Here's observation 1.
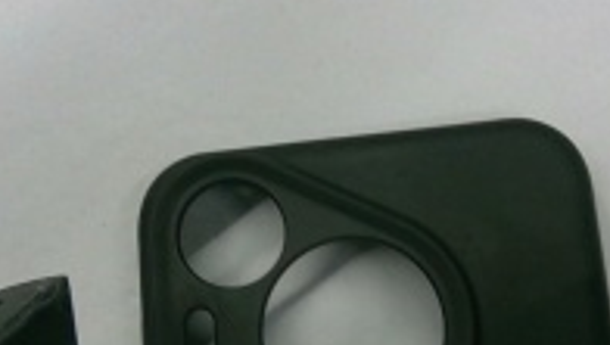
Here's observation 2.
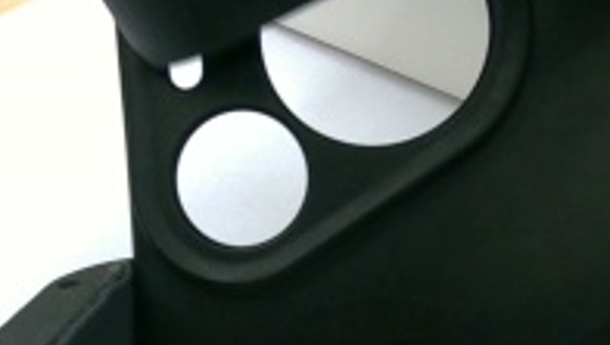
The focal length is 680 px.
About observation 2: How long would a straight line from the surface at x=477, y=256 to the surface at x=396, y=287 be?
0.4 inches
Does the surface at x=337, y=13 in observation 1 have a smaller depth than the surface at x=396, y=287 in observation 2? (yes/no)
no
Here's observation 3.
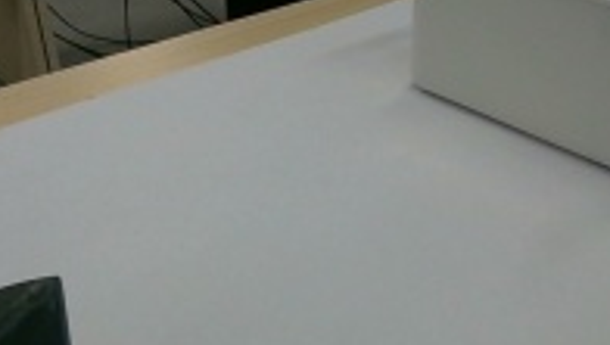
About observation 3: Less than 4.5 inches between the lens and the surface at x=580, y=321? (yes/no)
no
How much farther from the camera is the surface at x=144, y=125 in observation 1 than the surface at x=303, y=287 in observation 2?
1.9 inches
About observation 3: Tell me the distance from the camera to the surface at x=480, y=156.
15.8 inches
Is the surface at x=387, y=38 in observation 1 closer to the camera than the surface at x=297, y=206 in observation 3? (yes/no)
yes
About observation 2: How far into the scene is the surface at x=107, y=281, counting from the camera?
3.4 inches
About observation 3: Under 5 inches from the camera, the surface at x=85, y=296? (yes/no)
no
